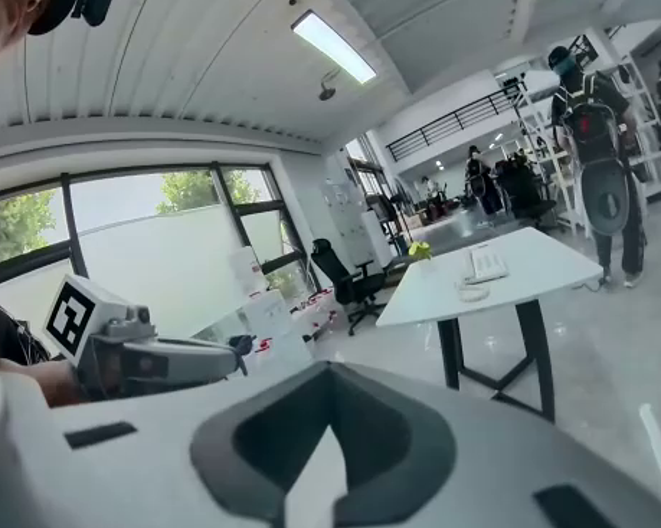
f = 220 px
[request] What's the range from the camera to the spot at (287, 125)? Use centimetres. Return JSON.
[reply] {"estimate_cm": 294}
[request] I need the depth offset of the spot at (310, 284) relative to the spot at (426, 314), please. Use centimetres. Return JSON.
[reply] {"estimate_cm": 291}
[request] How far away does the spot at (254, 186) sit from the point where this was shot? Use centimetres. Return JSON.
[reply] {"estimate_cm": 308}
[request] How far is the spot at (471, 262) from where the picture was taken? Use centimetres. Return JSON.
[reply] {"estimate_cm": 72}
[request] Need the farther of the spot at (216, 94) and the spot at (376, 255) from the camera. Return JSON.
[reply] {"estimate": "spot at (376, 255)"}
